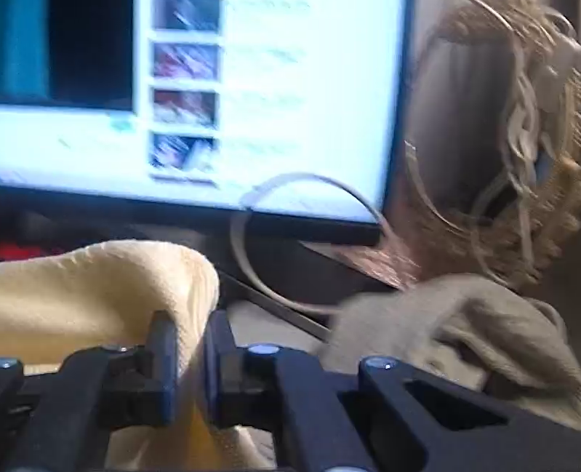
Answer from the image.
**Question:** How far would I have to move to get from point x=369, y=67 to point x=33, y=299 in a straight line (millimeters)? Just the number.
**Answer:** 235

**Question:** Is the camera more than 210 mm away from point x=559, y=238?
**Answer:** yep

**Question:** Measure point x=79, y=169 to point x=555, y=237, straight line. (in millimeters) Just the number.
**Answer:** 306

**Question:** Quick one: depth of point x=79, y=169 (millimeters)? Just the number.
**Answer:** 336

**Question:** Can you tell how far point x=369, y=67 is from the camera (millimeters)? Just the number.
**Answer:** 306

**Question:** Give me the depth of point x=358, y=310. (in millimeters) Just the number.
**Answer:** 301

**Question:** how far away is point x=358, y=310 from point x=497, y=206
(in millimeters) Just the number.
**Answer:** 126

